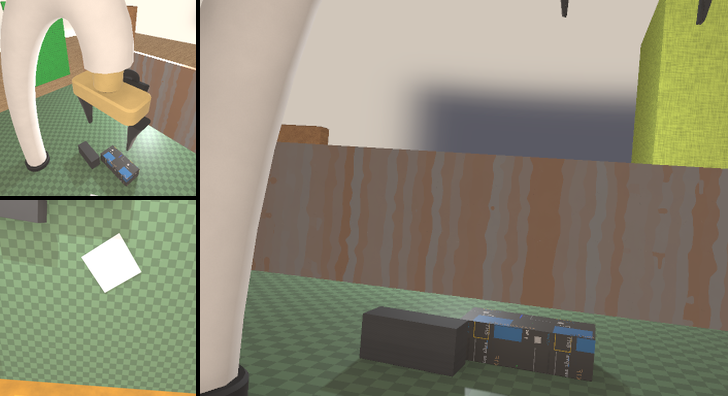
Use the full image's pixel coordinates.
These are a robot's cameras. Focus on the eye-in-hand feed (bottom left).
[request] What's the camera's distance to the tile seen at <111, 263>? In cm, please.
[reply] 39.2cm.
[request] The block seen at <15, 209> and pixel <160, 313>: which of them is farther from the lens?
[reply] Pixel <160, 313> is farther.
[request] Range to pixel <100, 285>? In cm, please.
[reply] 41.1cm, roughly.
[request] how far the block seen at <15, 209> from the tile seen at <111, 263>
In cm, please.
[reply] I get 18.8cm.
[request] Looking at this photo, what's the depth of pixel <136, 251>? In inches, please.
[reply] Roughly 15.0in from the viewpoint.
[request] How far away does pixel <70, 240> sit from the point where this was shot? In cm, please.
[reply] The camera is 38.6cm from pixel <70, 240>.
